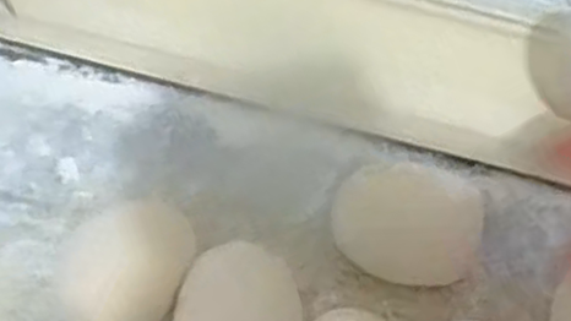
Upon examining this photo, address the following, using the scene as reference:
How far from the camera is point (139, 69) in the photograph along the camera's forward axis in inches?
17.19

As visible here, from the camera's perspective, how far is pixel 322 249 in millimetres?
409

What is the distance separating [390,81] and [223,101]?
0.080 meters

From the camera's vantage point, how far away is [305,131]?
0.423 metres

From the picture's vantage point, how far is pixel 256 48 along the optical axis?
1.421 feet

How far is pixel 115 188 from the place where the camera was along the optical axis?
0.424 metres

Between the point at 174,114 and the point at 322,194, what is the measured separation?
8.1 centimetres

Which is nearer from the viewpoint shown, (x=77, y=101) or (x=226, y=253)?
(x=226, y=253)

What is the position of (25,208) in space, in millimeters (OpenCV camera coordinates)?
(-120, 22, 421)

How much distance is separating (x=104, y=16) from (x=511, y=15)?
20.1 cm

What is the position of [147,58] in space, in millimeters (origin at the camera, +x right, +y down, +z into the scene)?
(-66, -50, 437)

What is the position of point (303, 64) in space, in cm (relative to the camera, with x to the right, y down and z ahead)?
(0.9, -4.6, 43.0)

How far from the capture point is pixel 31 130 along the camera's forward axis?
43.3 centimetres

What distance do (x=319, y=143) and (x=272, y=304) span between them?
3.45 inches

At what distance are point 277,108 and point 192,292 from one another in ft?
0.336

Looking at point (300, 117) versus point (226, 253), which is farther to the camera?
point (300, 117)

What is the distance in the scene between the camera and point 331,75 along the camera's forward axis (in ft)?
1.402

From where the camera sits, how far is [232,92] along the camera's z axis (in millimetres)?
429

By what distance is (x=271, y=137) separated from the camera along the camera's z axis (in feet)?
1.391

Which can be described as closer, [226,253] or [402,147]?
[226,253]

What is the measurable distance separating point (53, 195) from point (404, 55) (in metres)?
0.179
